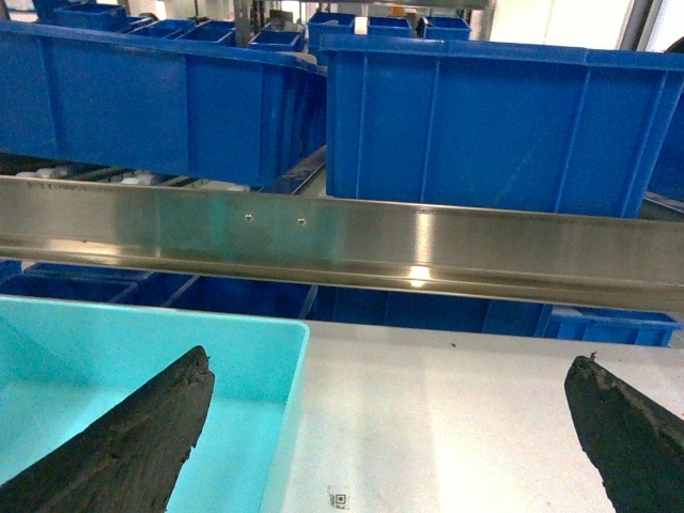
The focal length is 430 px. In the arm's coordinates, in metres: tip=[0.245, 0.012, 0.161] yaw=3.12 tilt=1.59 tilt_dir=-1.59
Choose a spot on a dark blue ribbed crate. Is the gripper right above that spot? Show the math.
Dark blue ribbed crate: pixel (468, 123)
Going straight down, the gripper lands: below the picture
Offset right in the picture ≈ 0.099 m
Offset up in the picture ≈ 0.356 m
Picture right, in the arm's axes = (cos(yaw), sin(yaw)) = (cos(3.12), sin(3.12)) = (-1.000, 0.022)
Picture up, in the arm's axes = (-sin(yaw), cos(yaw)) = (-0.022, -1.000)
Move = offset right · picture right + offset up · picture up = 0.099 · (-1.000, 0.022) + 0.356 · (-0.022, -1.000) = (-0.107, -0.354) m
New position = tip + move = (0.245, 0.012) + (-0.107, -0.354) = (0.138, -0.342) m
Length of the move = √((-0.107)² + (-0.354)²) = 0.370 m
Lined up (within 0.02 m)? 0.370 ≥ 0.02, so no
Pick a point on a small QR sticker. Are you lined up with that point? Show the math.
Small QR sticker: pixel (338, 494)
Going straight down, the gripper lands: below the picture
Offset right in the picture ≈ -0.015 m
Offset up in the picture ≈ 0.136 m
Picture right, in the arm's axes = (cos(yaw), sin(yaw)) = (cos(3.12), sin(3.12)) = (-1.000, 0.022)
Picture up, in the arm's axes = (-sin(yaw), cos(yaw)) = (-0.022, -1.000)
Move = offset right · picture right + offset up · picture up = -0.015 · (-1.000, 0.022) + 0.136 · (-0.022, -1.000) = (0.012, -0.136) m
New position = tip + move = (0.245, 0.012) + (0.012, -0.136) = (0.257, -0.124) m
Length of the move = √(0.012² + (-0.136)²) = 0.137 m
Lined up (within 0.02 m)? 0.137 ≥ 0.02, so no
